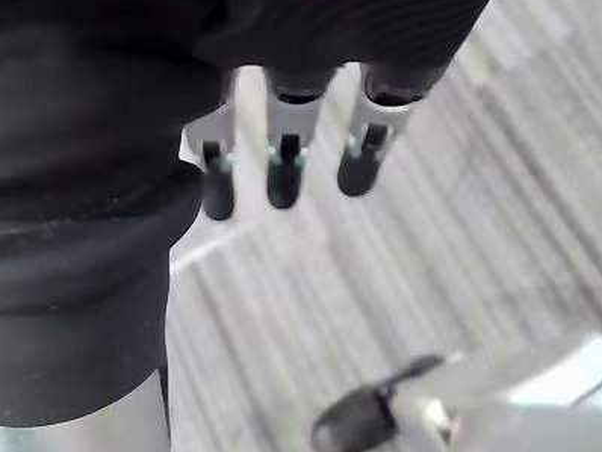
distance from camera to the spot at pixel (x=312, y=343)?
About 60.8 centimeters.
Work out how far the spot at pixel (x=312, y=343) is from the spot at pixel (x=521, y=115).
About 40.6 centimeters.
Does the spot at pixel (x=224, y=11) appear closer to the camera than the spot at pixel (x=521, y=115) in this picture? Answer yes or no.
Yes.
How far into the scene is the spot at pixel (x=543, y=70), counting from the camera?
About 63.5 centimeters.
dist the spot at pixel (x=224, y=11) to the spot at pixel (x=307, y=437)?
About 59.5 centimeters.
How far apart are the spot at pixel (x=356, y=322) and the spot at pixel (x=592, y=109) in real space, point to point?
About 39.9 centimeters.
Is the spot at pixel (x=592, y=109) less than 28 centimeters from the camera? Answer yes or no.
No.
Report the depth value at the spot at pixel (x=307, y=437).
About 57.7 centimeters.
